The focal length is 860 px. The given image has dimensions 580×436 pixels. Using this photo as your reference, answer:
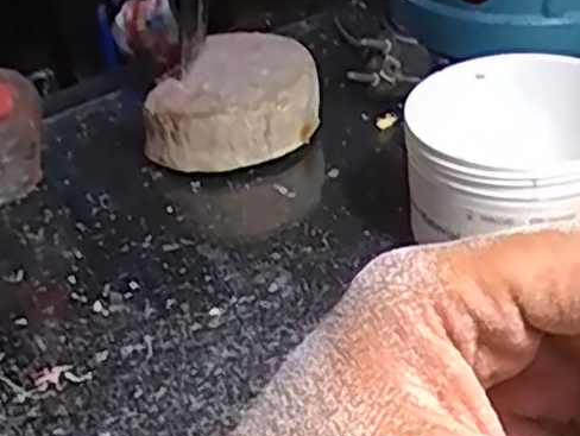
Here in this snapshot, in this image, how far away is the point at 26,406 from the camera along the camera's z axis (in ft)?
1.05

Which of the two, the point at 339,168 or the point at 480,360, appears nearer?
the point at 480,360

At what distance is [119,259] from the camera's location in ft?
1.27

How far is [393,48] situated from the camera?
1.501ft

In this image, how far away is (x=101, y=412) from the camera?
314mm

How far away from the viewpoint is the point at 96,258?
39.2 centimetres

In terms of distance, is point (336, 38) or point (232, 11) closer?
point (336, 38)

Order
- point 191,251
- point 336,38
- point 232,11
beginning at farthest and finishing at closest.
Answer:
point 232,11, point 336,38, point 191,251

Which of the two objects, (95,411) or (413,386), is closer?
(413,386)

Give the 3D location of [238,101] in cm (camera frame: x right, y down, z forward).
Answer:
(-2.5, -5.6, 41.5)

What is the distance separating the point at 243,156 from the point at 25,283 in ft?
0.39

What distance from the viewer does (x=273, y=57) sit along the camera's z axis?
17.76 inches

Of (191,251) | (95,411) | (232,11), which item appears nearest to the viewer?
(95,411)

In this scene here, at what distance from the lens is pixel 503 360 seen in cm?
16.8

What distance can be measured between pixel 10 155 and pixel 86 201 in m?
0.04

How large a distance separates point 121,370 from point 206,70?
18.2 cm

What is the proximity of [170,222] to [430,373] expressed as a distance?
0.26 meters

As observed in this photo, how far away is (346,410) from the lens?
16.0 centimetres

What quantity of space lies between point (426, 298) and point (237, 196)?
0.873ft

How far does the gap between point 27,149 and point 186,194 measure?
8.5 centimetres

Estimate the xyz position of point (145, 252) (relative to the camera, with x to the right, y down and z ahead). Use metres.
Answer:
(-0.065, 0.016, 0.389)

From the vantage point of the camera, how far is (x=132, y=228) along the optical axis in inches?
15.99

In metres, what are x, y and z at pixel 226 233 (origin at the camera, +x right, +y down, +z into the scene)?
(-0.029, 0.007, 0.398)
